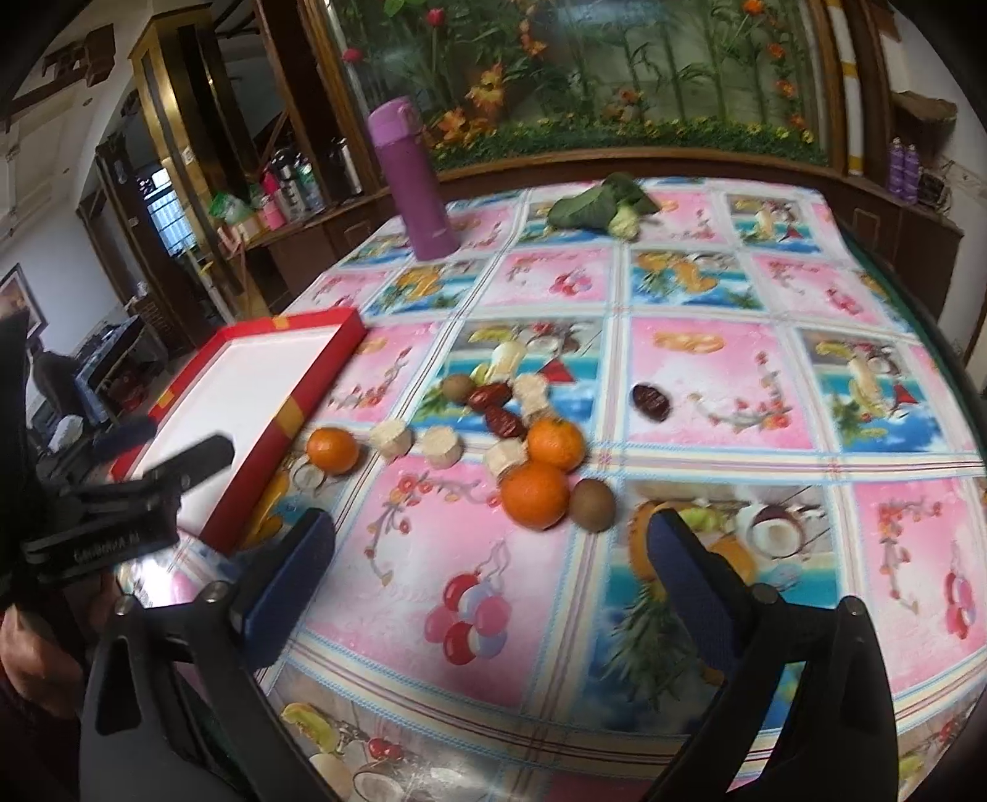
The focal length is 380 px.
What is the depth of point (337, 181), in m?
1.349
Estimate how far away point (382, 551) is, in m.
0.188
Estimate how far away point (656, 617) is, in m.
0.131
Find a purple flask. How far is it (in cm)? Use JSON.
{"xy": [395, 123], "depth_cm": 33.5}
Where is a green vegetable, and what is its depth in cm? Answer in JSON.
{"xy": [625, 226], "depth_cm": 36.7}
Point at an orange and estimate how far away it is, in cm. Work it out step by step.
Location: (532, 488)
Edge pixels: (500, 488), (567, 502)
Size in the image = √((567 - 500)² + (502 - 488)²) = 68 px
Actual size ≈ 3.1 cm
Depth = focal length × actual size / size in the image = 380 × 3.1 / 68 = 17.3 cm
